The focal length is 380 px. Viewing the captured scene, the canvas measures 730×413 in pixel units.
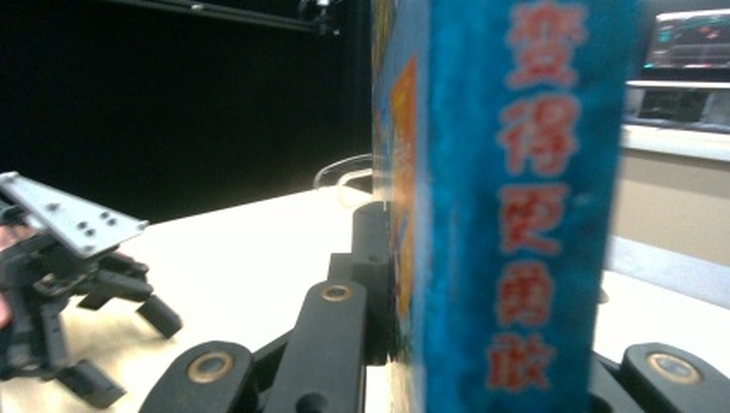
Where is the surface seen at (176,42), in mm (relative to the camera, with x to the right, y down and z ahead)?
(-596, -521, 1180)

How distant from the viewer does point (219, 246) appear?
1.728 feet

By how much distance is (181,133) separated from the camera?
1.24 meters

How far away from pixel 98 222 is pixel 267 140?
129.8 centimetres

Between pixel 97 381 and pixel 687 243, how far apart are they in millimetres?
1602

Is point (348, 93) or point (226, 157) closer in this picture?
point (226, 157)

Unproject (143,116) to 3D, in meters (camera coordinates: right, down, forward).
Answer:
(-0.678, -0.277, 1.143)

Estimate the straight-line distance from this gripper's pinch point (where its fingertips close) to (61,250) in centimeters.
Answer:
27.0

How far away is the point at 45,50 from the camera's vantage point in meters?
0.94

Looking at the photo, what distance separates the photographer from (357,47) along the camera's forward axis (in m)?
1.61

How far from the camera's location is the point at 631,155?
1295mm

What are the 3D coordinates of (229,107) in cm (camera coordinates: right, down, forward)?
(-49.2, -36.2, 136.8)

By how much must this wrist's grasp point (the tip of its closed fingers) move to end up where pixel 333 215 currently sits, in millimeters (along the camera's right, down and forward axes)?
(-63, 10, 544)

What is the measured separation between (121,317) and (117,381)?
91 millimetres

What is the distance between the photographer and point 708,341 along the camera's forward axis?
0.38 m

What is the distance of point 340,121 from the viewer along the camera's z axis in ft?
5.83

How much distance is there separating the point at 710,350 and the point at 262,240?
534 millimetres

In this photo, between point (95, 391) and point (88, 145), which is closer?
point (95, 391)

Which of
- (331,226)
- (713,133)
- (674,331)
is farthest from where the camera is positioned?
(713,133)

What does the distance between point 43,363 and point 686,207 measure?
159.9 centimetres

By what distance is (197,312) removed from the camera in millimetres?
388

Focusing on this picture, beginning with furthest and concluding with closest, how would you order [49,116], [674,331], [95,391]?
[49,116], [674,331], [95,391]

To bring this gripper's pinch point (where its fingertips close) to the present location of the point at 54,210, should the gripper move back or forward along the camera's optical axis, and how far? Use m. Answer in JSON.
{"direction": "forward", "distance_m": 0.137}

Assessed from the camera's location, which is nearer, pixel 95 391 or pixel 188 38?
pixel 95 391

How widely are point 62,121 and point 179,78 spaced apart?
35.4cm

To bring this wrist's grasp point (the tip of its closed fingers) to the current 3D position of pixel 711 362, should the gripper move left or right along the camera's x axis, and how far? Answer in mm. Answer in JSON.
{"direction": "right", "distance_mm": 317}

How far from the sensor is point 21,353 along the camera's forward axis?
0.772ft
